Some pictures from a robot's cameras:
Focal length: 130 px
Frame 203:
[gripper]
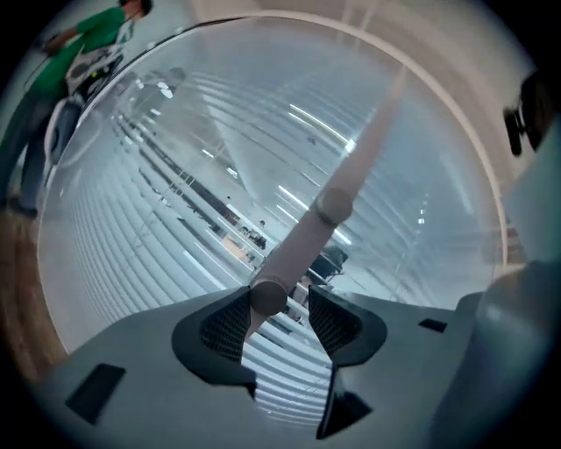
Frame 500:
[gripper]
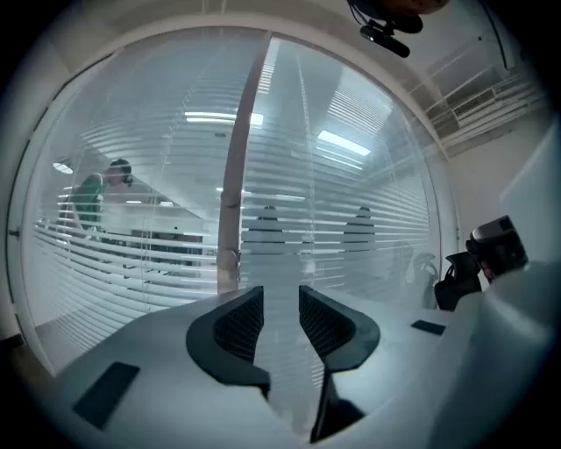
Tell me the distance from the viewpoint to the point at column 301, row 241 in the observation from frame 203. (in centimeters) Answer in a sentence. The estimated depth of the point at column 301, row 241 in the observation from frame 203 from the camera is 11.4 cm.
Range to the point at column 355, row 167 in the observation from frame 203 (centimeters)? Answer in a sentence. From where the picture was taken, the point at column 355, row 167 in the observation from frame 203 is about 12.4 cm away.
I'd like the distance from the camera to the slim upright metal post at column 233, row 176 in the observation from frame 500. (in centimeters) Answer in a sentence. The camera's distance to the slim upright metal post at column 233, row 176 in the observation from frame 500 comes out to 20.3 cm.
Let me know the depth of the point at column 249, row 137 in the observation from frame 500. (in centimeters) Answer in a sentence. The camera's distance to the point at column 249, row 137 in the observation from frame 500 comes out to 22.3 cm.
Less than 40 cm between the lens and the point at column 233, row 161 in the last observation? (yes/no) yes
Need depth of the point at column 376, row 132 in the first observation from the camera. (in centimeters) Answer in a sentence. The range from the camera to the point at column 376, row 132 in the first observation is 13.6 cm.
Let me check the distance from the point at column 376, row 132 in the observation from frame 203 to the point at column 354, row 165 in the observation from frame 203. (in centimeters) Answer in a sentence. Measured in 3D, the distance from the point at column 376, row 132 in the observation from frame 203 to the point at column 354, row 165 in the observation from frame 203 is 8.1 cm.
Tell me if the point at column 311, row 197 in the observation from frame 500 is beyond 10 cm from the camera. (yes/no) yes
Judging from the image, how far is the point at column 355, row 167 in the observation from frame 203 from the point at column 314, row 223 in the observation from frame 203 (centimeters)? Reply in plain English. Straight-line distance, the point at column 355, row 167 in the observation from frame 203 to the point at column 314, row 223 in the observation from frame 203: 7.8 cm.
